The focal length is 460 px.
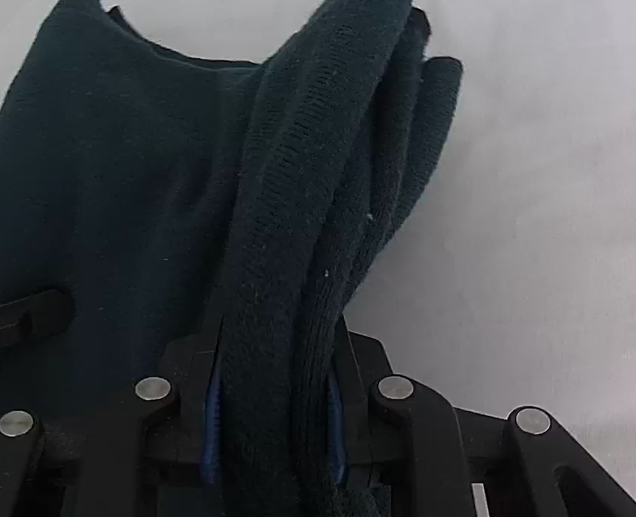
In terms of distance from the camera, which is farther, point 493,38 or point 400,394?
point 493,38

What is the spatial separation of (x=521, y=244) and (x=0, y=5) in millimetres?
678

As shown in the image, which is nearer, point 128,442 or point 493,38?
point 128,442

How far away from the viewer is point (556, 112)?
18.8 centimetres

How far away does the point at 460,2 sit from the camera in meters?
0.219

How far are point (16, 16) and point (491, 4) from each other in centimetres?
52.4

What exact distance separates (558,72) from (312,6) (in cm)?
15.3

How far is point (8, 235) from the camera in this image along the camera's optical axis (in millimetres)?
170

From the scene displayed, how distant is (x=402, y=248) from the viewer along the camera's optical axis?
19.4cm

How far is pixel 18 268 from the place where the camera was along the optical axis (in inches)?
6.64

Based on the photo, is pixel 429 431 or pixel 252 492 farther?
pixel 252 492

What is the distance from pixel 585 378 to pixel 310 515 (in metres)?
0.122

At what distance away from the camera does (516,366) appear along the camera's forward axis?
167 mm

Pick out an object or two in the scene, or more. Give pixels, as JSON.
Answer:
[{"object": "garment", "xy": [153, 167]}]

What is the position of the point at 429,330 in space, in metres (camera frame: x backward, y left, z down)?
(-0.181, -0.046, 0.030)

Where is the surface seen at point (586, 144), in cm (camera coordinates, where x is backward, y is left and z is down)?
(-18.0, -12.6, -4.7)

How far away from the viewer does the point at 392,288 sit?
19.1 cm

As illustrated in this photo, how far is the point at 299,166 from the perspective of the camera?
0.108 m
